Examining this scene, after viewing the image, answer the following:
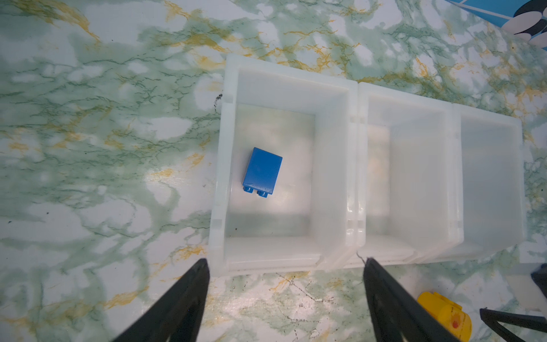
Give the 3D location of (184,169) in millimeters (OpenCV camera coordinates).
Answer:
(-110, 11, 208)

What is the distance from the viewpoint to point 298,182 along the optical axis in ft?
0.78

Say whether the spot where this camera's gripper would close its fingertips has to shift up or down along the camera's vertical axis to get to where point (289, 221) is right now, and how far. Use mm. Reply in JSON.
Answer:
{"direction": "down", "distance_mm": 20}

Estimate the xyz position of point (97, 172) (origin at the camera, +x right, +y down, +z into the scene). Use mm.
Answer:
(-185, 13, 187)

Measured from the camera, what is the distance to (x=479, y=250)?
25.6cm

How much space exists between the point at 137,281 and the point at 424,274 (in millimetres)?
366

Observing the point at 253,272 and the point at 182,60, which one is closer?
the point at 253,272

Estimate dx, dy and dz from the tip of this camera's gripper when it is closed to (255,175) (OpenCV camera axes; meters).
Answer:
(-0.030, -0.035, 0.099)

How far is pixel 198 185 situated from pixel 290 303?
0.17m

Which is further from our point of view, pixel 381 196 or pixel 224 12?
pixel 381 196

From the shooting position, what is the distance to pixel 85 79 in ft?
0.62

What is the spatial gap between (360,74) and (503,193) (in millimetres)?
235

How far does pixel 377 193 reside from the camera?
26.7 centimetres

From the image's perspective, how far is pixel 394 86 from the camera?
0.961 feet

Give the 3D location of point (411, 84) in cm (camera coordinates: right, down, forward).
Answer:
(19.8, -10.9, 30.3)

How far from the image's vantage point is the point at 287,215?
232 mm

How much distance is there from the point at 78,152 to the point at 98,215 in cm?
5.9

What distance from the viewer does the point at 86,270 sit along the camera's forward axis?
0.18 metres

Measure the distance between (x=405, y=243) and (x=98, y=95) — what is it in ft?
1.23

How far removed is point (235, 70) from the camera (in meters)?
0.15

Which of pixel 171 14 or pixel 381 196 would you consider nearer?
pixel 171 14

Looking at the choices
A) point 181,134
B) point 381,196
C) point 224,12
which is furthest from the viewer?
point 381,196

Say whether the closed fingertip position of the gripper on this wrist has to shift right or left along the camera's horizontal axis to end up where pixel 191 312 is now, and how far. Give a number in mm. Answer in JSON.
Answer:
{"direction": "left", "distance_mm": 39}

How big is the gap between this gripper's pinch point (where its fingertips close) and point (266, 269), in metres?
0.11

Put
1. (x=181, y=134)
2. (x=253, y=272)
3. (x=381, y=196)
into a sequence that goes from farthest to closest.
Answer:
1. (x=381, y=196)
2. (x=181, y=134)
3. (x=253, y=272)

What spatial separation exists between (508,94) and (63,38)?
670 mm

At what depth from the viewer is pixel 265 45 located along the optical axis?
0.797 feet
